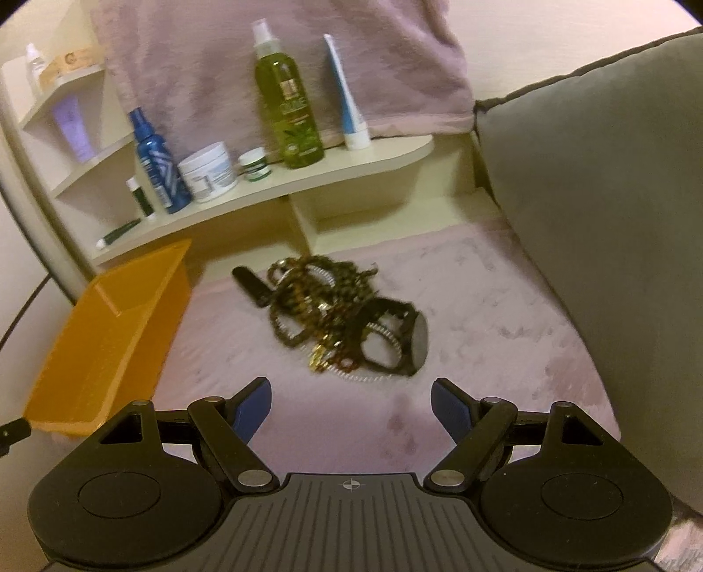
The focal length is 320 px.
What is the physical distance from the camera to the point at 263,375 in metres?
0.28

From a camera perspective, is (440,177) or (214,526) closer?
(214,526)

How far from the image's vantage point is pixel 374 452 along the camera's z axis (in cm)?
20.4

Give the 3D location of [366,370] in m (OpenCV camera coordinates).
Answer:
(0.012, 0.051, 0.252)

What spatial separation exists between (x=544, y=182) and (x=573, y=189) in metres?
0.04

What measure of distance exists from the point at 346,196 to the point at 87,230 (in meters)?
0.41

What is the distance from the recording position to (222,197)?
355mm

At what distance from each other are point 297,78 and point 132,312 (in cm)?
38.6

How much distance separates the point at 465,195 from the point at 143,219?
1.556 feet

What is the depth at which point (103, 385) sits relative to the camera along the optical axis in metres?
0.32

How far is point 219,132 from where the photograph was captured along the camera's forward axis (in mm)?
352

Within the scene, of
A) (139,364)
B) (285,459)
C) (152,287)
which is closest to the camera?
(285,459)

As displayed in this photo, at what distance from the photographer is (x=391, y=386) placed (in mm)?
237

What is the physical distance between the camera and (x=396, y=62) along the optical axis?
0.967ft

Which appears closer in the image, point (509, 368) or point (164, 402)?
point (509, 368)

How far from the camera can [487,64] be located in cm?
31.7

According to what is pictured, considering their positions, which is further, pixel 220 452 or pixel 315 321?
pixel 315 321

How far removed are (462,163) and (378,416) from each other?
1.116ft

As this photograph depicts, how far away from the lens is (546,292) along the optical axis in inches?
10.09

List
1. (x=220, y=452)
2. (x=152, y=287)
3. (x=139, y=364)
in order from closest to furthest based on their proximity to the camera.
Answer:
(x=220, y=452), (x=139, y=364), (x=152, y=287)

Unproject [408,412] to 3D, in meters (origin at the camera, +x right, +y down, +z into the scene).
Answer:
(0.040, 0.075, 0.219)

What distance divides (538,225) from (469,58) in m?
0.25

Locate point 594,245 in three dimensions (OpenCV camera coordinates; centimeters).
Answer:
(17.3, -4.2, 18.6)
